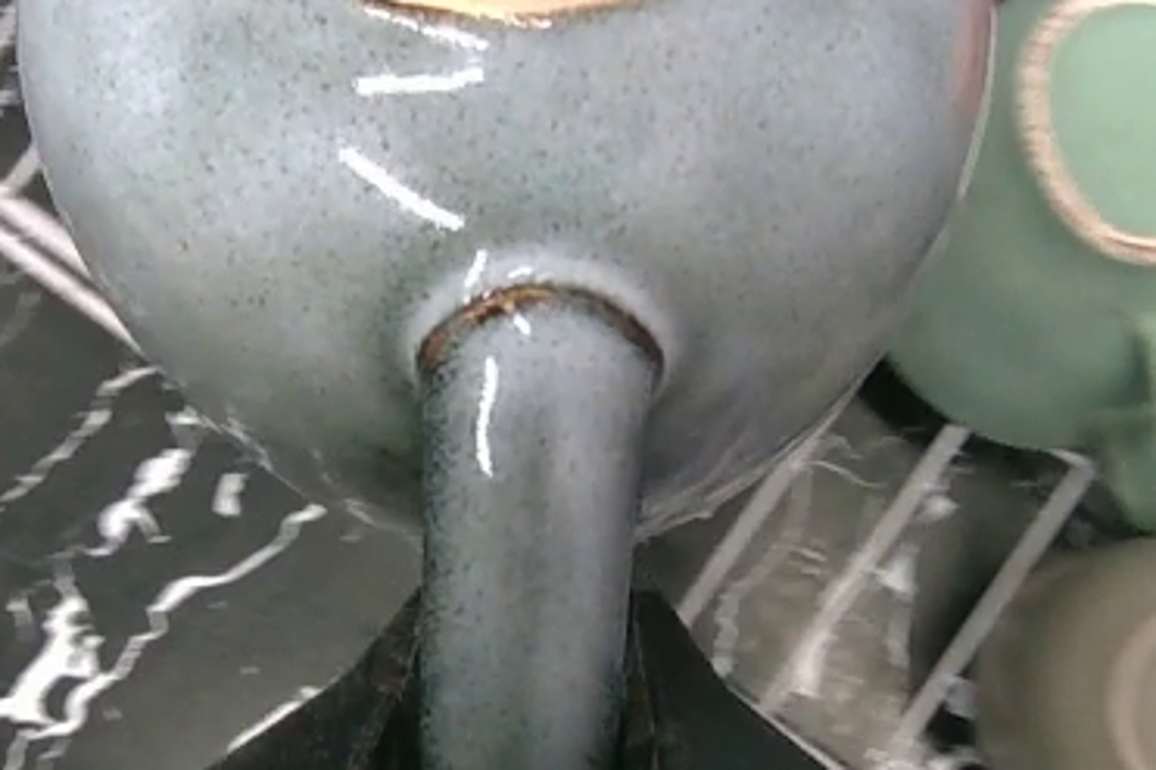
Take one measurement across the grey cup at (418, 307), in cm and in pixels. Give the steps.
Physical size ≈ 7.6 cm
Opposite edges: (119, 307), (902, 307)
Size in pixels = 902 − 119 = 783 px
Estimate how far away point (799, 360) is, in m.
0.114
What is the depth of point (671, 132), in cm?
9.8
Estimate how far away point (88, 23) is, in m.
0.108
